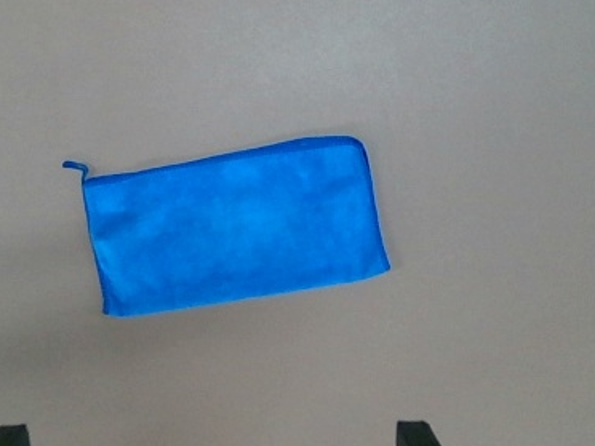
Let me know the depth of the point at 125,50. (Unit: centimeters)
Approx. 60.2 cm
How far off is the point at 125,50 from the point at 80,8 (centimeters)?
Approx. 5.9 cm
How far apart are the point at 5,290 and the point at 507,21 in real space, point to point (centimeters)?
Approx. 58.1 cm
